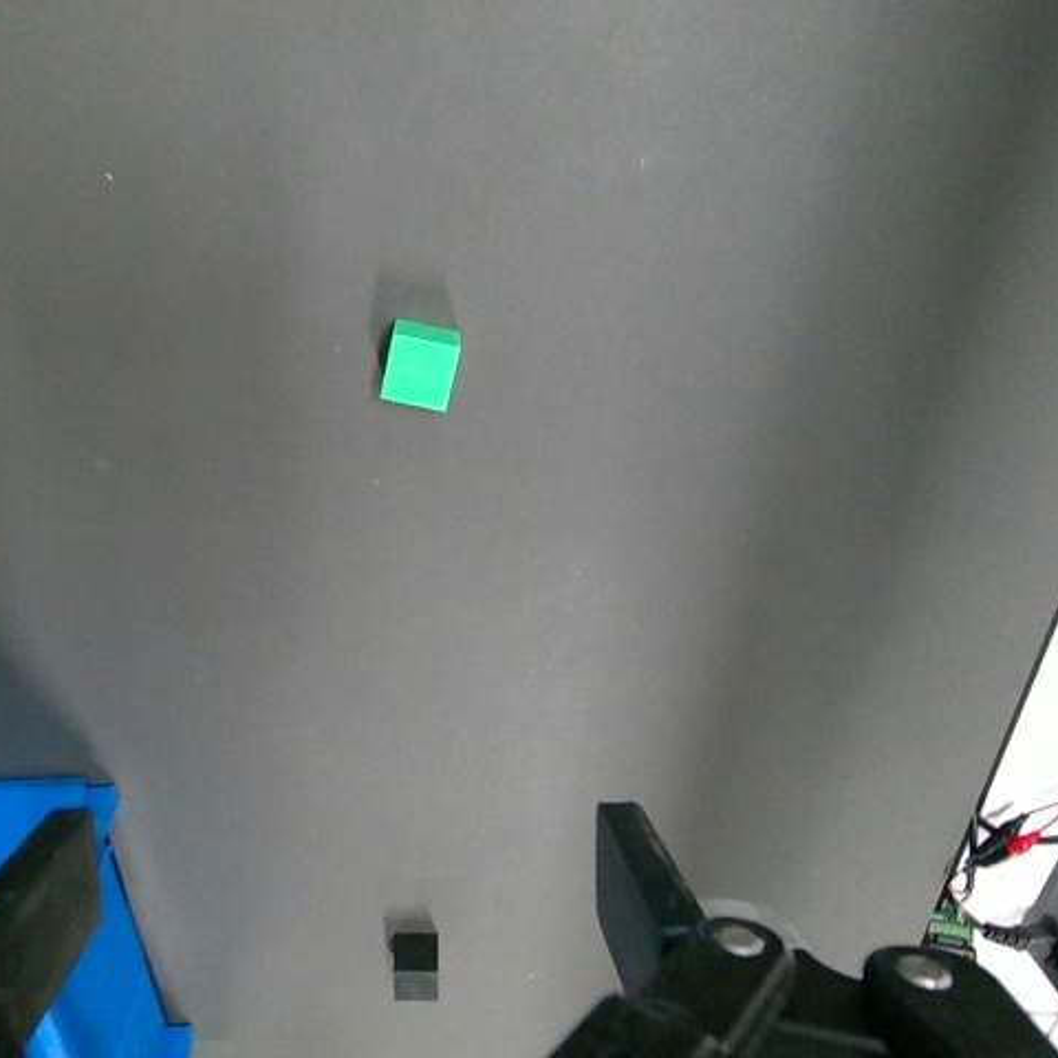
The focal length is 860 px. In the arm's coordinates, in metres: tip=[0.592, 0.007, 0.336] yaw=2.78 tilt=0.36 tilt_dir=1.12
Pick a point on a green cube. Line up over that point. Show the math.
Green cube: pixel (419, 366)
Going straight down, the gripper lands at: (399, 402)
Error right in the image ≈ 0.010 m
Error up in the image ≈ 0.018 m
Image right, in the arm's axes = (cos(yaw), sin(yaw)) = (cos(2.78), sin(2.78)) = (-0.935, 0.354)
Image up, in the arm's axes = (-sin(yaw), cos(yaw)) = (-0.354, -0.935)
Move = error right × image right + error up × image up = 0.010 × (-0.935, 0.354) + 0.018 × (-0.354, -0.935) = (-0.016, -0.013) m
New position = tip + move = (0.592, 0.007) + (-0.016, -0.013) = (0.576, -0.006) m
Distance to move = √((-0.016)² + (-0.013)²) = 0.021 m
Lined up before moving (within 0.02 m)? 0.021 ≥ 0.02, so no
